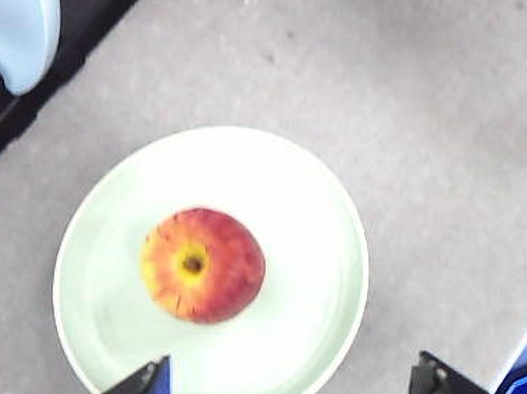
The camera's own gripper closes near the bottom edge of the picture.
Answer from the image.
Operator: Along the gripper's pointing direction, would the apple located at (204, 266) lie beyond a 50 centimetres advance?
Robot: no
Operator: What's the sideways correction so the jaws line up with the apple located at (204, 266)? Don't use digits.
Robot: five centimetres left
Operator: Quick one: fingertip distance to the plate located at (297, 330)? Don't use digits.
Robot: twenty-eight centimetres
